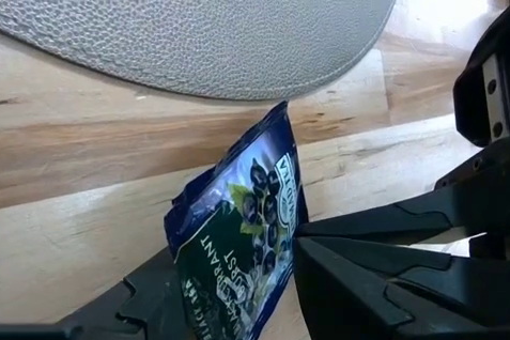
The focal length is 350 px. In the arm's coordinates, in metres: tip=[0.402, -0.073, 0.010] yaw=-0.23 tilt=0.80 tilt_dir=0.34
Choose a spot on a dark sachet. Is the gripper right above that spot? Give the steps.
Dark sachet: pixel (234, 217)
Where the gripper would land: (248, 255)
Offset right in the image: about -0.007 m
Offset up in the image: about 0.012 m
Image right, in the arm's axes = (cos(yaw), sin(yaw)) = (cos(-0.23), sin(-0.23)) = (0.974, -0.228)
Image up, in the arm's axes = (-sin(yaw), cos(yaw)) = (0.228, 0.974)
Move = offset right * image right + offset up * image up = -0.007 * (0.974, -0.228) + 0.012 * (0.228, 0.974) = (-0.004, 0.013) m
Goal = tip + move = (0.402, -0.073) + (-0.004, 0.013) = (0.398, -0.060) m
Distance to move = sqrt((-0.004)^2 + 0.013^2) = 0.014 m
Lined up (within 0.02 m)? 0.014 < 0.02, so yes
